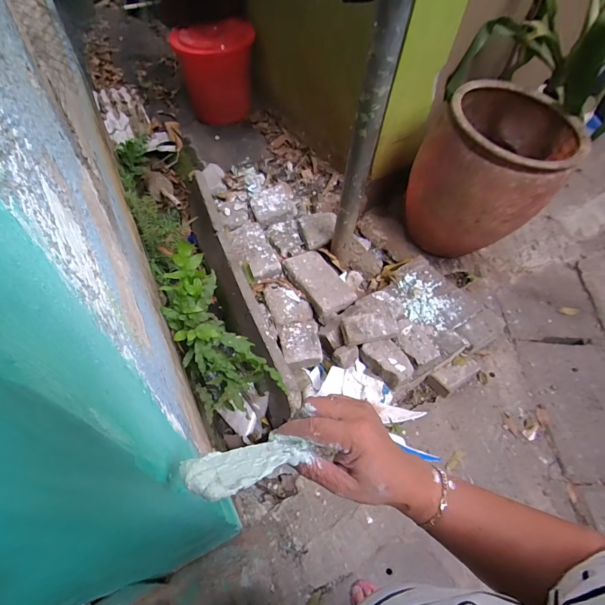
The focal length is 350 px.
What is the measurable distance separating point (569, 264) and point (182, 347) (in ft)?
7.68

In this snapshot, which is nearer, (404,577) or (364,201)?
(404,577)

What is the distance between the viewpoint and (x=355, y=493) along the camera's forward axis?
29.8 centimetres

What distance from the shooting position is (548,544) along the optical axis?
12.35 inches

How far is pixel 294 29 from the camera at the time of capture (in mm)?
1924

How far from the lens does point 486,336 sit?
166.9cm

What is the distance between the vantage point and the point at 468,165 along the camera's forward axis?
5.039ft

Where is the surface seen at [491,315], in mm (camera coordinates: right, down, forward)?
(907, 70, 1802)

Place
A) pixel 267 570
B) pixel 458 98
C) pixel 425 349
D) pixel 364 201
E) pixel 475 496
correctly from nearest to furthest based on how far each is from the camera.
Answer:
1. pixel 475 496
2. pixel 267 570
3. pixel 425 349
4. pixel 458 98
5. pixel 364 201

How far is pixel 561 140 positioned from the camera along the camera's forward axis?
6.012 ft

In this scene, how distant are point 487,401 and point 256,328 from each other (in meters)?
1.06

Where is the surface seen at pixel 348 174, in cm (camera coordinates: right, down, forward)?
(18.1, -51.5, 148.2)

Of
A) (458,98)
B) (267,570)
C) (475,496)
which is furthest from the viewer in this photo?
(458,98)

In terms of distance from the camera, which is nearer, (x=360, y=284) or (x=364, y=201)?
(x=360, y=284)

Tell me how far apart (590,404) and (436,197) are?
46.08 inches

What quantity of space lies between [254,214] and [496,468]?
1614mm

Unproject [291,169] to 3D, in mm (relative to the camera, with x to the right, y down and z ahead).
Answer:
(-85, -857, 2335)

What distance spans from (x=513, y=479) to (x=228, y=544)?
3.599 feet

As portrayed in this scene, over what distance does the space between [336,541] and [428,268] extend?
4.493ft

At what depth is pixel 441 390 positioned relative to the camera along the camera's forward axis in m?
1.54

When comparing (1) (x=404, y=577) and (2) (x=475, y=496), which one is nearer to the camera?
(2) (x=475, y=496)

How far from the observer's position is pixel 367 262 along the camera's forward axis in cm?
190.0

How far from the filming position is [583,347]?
1.96 meters
